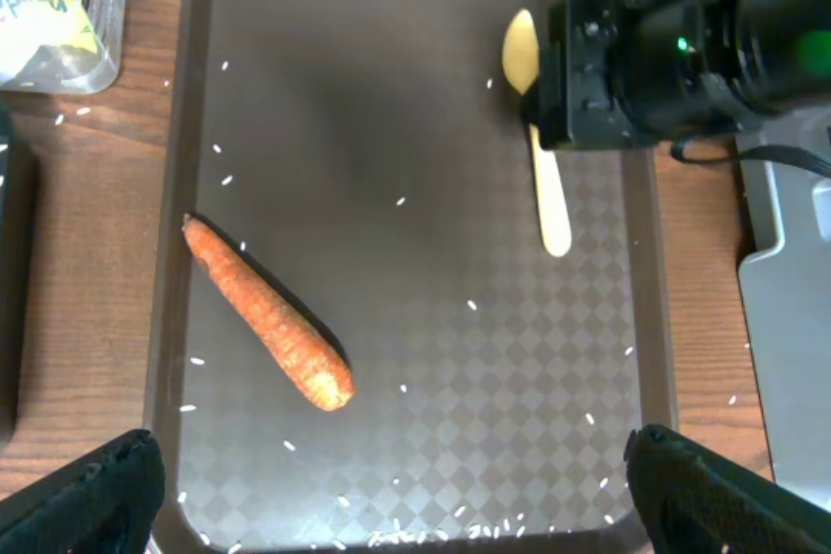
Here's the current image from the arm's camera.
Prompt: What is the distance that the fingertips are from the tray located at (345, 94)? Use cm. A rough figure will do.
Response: 26cm.

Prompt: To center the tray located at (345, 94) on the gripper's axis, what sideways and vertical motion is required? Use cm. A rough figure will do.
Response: 3cm to the left, 4cm up.

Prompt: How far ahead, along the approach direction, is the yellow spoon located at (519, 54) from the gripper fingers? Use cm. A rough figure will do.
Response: 28cm.

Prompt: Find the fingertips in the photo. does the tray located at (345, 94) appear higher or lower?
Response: Higher.

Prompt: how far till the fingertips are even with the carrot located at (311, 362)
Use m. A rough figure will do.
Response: 0.13m.

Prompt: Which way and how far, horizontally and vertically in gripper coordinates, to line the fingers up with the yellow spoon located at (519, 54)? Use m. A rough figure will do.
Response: 0.08m to the right, 0.06m up.

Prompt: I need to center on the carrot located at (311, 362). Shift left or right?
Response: Left.

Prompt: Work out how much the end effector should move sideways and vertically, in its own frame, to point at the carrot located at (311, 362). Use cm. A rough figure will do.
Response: 4cm to the left, 8cm down.

